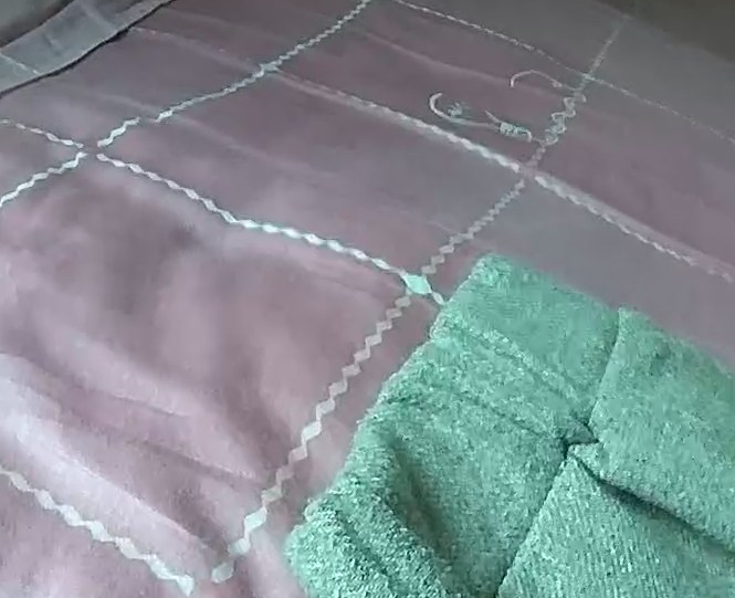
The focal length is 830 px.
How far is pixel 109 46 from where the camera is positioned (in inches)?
17.00

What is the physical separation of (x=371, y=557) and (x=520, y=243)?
0.213 metres

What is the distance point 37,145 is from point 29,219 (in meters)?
0.059

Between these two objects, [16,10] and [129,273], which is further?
[16,10]

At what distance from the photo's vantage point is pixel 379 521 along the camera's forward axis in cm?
16.1

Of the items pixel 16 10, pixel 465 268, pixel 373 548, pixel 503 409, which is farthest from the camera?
pixel 16 10

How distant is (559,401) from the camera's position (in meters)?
0.207

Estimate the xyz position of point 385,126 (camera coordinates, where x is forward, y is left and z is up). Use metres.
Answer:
(0.406, -0.008, 0.086)

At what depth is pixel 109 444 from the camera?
21.1 cm

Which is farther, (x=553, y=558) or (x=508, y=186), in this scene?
(x=508, y=186)

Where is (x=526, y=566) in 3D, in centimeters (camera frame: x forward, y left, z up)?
(16.8, -3.4, -5.7)

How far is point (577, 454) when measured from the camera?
195 mm

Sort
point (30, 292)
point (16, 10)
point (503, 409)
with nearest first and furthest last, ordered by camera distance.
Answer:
point (503, 409) < point (30, 292) < point (16, 10)

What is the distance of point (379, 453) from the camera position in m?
0.185

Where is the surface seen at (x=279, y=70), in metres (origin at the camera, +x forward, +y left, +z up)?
(0.436, 0.048, 0.125)

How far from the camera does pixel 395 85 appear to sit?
1.464 ft

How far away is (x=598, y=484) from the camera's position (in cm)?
18.9

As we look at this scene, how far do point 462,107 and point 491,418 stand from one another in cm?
28.0

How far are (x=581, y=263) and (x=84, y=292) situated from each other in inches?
7.89

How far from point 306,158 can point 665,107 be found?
0.912 feet

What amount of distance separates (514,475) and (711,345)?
17.3 cm

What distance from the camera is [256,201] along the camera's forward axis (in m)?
0.326

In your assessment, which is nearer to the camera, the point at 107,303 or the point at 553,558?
the point at 553,558
